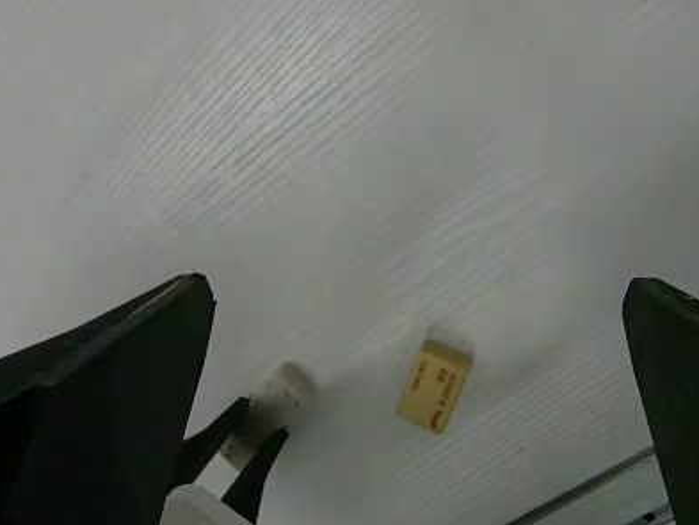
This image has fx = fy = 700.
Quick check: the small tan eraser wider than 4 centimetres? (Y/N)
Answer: N
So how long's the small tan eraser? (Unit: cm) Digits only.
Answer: 3.4
